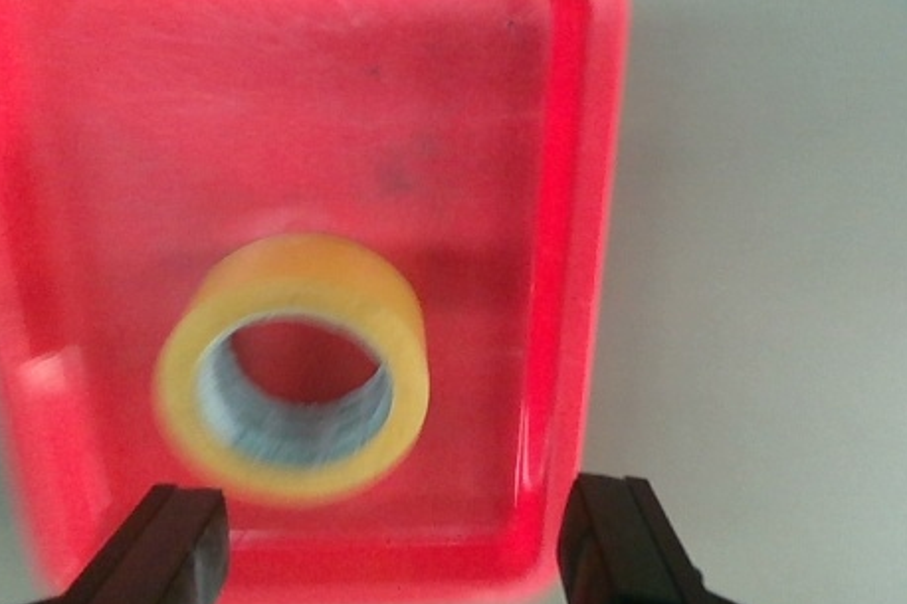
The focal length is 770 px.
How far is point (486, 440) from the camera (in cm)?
39.3
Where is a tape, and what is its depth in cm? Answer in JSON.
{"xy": [303, 280], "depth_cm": 30.8}
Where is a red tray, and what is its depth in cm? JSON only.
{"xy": [105, 90], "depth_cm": 31.4}
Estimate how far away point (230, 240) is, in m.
0.344
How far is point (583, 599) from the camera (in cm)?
14.8
